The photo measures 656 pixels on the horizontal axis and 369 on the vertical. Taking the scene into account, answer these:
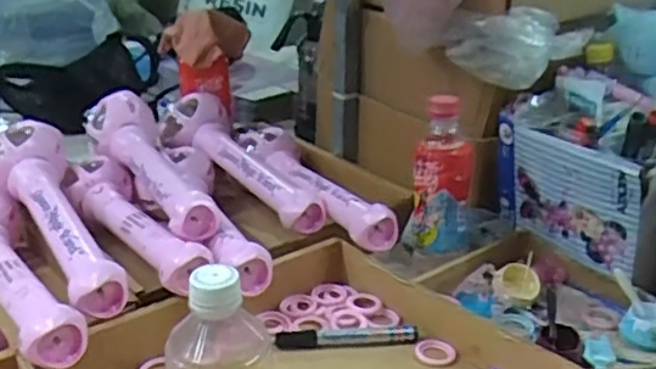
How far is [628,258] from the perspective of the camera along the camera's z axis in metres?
0.719

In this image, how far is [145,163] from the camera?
0.790m

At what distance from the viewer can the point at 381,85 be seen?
3.002 ft

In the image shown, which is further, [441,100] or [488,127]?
[488,127]

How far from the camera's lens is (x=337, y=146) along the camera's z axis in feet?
3.399

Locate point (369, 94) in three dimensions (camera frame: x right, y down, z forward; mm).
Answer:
(54, -118, 932)

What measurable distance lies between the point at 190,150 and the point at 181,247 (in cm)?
26.0

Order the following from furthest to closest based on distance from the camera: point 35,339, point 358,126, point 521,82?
point 358,126, point 521,82, point 35,339

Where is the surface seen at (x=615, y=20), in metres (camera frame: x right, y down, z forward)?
(0.349, -0.200, 0.868)

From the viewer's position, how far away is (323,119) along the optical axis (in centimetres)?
105.2

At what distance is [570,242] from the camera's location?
77.3 cm

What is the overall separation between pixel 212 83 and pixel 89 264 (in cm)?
45.1

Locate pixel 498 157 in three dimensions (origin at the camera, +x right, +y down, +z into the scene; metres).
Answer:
(0.202, -0.032, 0.846)

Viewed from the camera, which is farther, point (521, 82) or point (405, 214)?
point (405, 214)

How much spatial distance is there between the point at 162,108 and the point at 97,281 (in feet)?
1.421

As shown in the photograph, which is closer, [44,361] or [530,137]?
[44,361]

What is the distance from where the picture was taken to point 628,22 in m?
0.853

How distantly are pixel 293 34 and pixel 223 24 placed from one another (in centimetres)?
17.1

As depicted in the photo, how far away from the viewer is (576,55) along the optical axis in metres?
0.880

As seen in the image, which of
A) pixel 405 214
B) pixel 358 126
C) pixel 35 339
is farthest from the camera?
pixel 358 126

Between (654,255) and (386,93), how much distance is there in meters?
0.382

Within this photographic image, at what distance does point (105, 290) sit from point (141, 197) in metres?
0.278

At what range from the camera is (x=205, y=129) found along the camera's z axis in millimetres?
937
